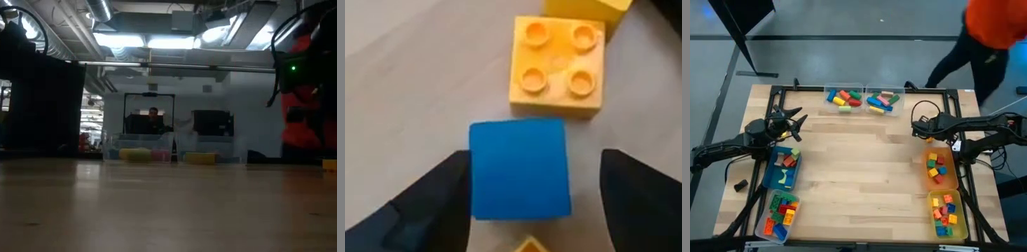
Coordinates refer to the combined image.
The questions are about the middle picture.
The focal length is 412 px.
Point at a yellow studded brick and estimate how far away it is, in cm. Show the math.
Pixel: (558, 67)
Opposite edges: (512, 62), (604, 69)
Size in the image = √((604 − 512)² + (69 − 62)²) = 92 px
Physical size ≈ 3.2 cm
Distance = focal length × physical size / size in the image = 412 × 3.2 / 92 = 14.3 cm
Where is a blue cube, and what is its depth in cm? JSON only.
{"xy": [521, 168], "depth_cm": 12.9}
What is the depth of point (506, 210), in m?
0.126
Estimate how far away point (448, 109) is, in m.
0.164
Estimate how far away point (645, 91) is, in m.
0.161
